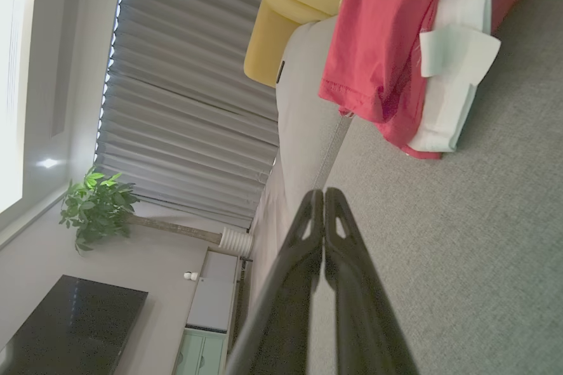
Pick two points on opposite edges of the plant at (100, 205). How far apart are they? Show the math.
Real size ≈ 71.5 cm
Edges: (61, 220), (131, 194)
Size in the image = √((131 - 61)² + (220 - 194)²) = 75 px
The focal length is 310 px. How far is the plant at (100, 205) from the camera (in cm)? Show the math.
Depth = focal length · real size / size in the image = 310 · 71.5 / 75 = 295.5 cm
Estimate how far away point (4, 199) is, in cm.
274.7
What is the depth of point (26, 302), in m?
2.352
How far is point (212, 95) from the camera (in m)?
3.647
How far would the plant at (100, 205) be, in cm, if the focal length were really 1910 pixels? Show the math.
Depth = focal length · real size / size in the image = 1910 · 71.5 / 75 = 1820.9 cm
